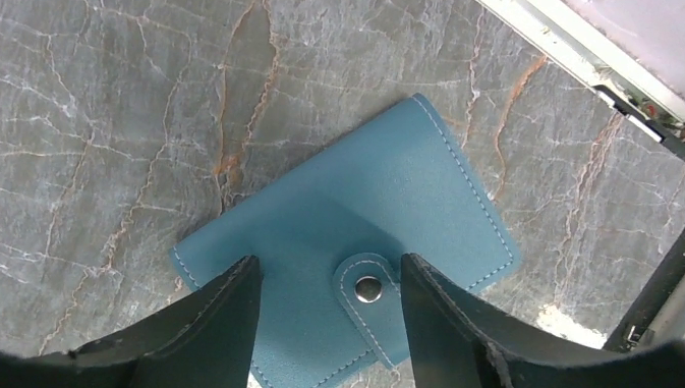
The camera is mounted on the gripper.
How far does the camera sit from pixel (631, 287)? about 0.189 meters
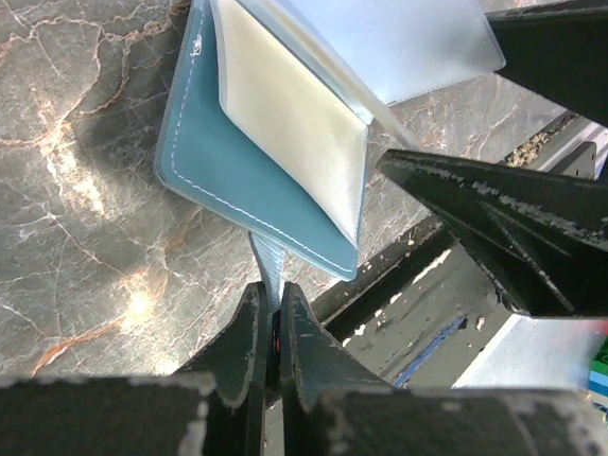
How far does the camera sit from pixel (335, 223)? about 0.175 meters
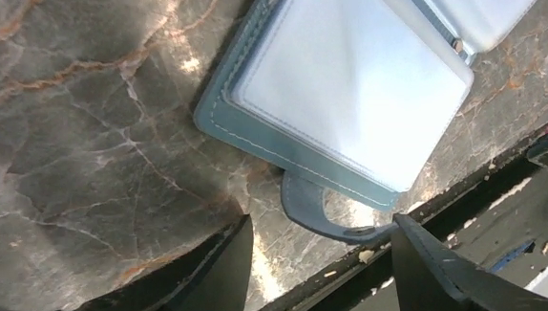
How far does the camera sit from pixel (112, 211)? about 0.129 meters
